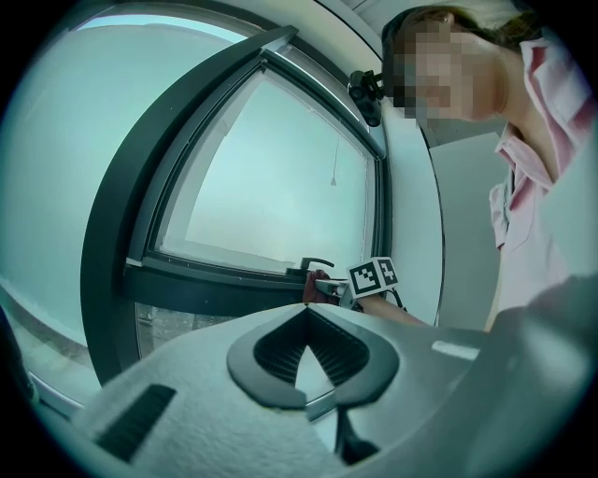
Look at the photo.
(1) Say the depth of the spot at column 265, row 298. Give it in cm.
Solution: Around 31.4 cm.
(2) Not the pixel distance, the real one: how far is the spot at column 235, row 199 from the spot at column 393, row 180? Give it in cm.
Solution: Close to 80.6 cm.
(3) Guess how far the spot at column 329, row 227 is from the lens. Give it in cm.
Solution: Approximately 54.7 cm.
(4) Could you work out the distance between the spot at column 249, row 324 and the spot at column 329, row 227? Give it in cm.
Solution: That's roughly 50.1 cm.
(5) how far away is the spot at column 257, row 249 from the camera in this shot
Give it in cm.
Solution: I'd estimate 38.1 cm.
